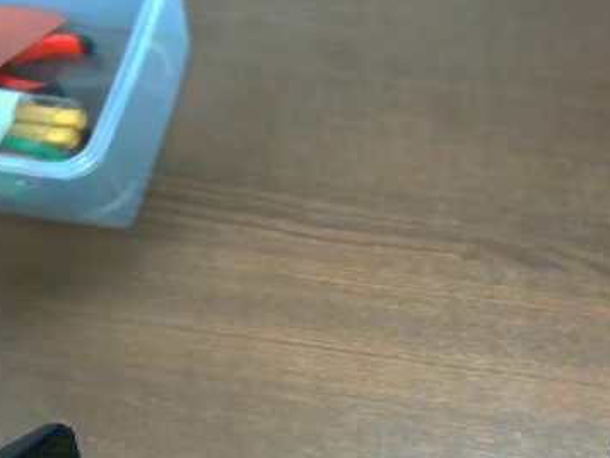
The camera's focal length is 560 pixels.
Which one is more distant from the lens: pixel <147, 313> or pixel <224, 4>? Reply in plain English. It would be pixel <224, 4>.
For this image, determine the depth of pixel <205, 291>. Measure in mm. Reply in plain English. I'd say 356 mm.
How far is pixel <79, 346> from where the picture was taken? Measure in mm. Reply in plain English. About 343 mm from the camera.
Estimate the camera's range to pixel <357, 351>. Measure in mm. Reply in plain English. 339 mm, roughly.
